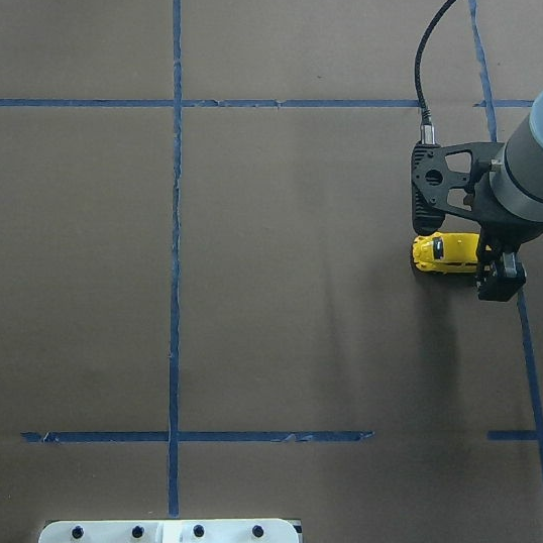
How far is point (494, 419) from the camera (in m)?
0.765
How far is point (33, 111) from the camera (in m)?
0.893
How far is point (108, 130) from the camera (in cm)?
88.7
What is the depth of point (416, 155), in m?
0.642
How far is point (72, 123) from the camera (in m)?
0.892
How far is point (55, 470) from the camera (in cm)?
74.3
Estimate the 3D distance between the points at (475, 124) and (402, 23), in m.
0.168
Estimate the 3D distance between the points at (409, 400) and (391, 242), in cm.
17.8
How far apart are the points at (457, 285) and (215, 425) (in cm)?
32.2
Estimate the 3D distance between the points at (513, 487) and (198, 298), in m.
0.386
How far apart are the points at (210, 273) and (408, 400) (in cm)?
25.8
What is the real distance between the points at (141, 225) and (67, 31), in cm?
28.8
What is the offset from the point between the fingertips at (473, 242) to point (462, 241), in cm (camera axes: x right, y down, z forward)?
-0.8, 0.0, 1.1
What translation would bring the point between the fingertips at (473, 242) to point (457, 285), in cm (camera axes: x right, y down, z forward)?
0.2, 5.3, 5.1
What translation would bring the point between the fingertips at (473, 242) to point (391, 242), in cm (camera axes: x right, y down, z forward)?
-7.2, 0.5, 6.6
